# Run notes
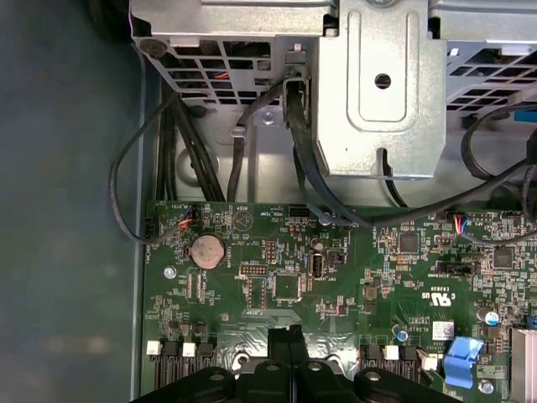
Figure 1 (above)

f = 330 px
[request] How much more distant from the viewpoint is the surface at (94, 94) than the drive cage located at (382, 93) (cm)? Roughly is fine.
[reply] 3 cm
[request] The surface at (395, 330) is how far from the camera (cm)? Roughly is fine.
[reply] 20 cm
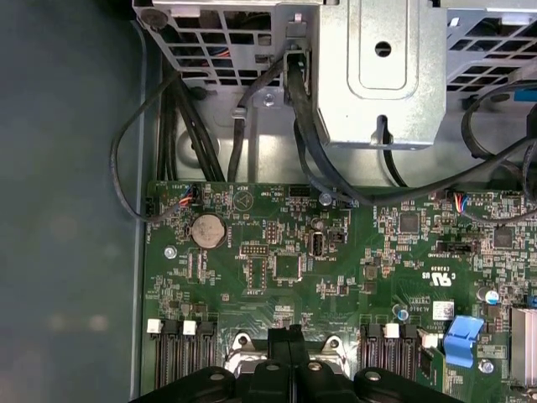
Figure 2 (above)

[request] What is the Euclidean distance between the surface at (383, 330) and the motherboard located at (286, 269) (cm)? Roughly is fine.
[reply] 7 cm
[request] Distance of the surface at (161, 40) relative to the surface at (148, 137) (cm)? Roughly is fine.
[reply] 7 cm
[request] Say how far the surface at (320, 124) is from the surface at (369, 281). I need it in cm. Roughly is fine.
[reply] 12 cm
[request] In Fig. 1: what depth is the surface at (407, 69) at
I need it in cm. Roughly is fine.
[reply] 12 cm
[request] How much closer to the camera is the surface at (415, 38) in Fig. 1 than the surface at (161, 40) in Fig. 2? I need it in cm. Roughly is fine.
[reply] 3 cm
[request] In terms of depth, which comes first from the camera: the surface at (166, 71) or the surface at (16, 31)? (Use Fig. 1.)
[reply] the surface at (16, 31)
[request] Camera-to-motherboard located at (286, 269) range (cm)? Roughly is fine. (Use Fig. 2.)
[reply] 20 cm
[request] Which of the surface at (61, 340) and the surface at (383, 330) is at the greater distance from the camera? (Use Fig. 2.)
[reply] the surface at (383, 330)
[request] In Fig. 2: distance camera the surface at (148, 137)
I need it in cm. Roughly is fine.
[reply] 21 cm
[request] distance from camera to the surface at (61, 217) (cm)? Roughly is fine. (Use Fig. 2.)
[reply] 13 cm
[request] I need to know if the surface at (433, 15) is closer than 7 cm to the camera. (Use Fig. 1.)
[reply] no
